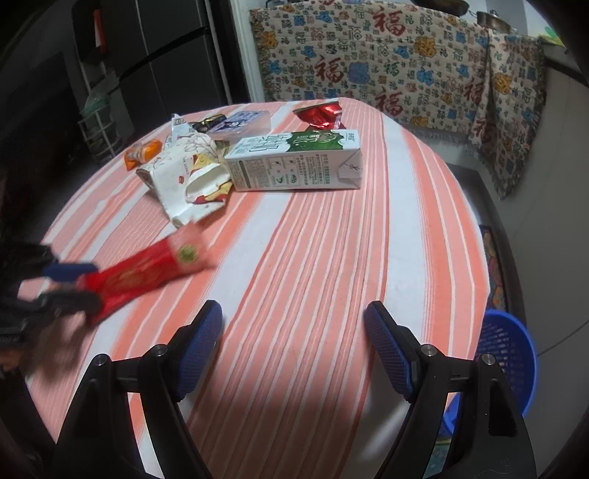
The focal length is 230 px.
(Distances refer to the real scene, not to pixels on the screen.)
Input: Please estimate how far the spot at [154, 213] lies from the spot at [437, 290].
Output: 9.9 inches
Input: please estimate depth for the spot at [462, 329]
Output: 4.0 inches
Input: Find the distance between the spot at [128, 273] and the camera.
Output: 5.1 inches
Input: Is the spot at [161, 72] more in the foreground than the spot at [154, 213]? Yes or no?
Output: no
